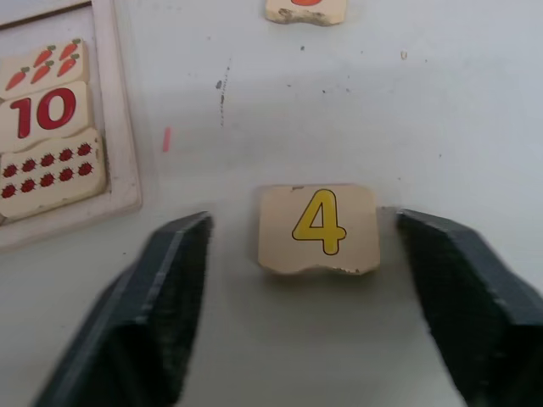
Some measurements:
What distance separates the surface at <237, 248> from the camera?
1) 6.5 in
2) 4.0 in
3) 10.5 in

2

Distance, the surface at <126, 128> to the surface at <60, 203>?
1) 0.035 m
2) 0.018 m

1

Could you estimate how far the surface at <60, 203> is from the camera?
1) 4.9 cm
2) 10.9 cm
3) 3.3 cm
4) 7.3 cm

2

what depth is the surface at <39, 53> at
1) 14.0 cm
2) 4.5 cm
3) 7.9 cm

1

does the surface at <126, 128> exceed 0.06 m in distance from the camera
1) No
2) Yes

2

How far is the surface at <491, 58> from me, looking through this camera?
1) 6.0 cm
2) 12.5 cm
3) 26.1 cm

2

